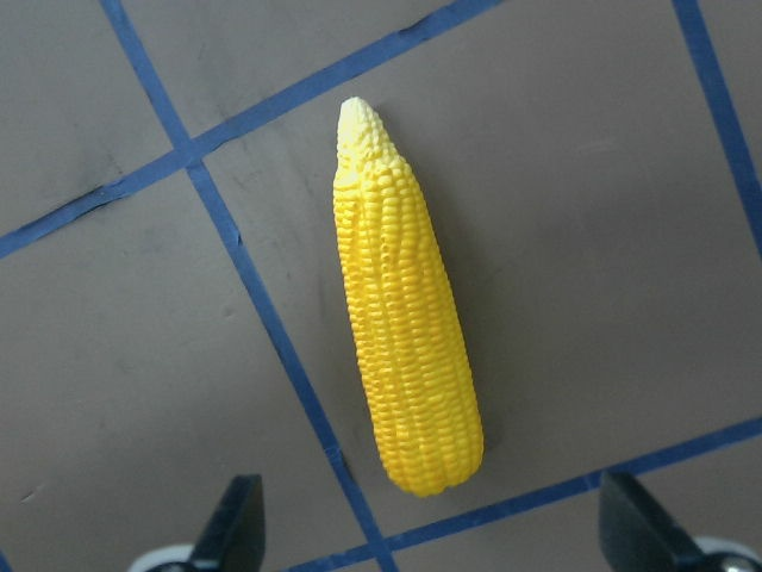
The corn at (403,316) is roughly 47 mm across.
